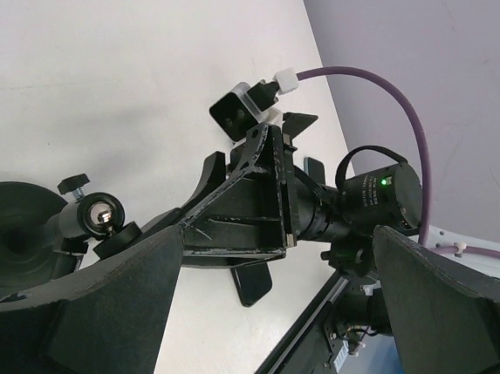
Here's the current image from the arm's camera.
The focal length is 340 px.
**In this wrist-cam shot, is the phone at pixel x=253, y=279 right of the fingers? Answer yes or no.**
no

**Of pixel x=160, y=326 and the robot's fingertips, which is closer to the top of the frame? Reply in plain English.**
The robot's fingertips are nearer the top of the frame than pixel x=160, y=326.

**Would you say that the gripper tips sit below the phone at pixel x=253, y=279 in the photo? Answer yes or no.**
No.

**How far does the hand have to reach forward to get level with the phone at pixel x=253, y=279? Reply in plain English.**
To be level with the phone at pixel x=253, y=279, the gripper must still advance 14.7 centimeters.

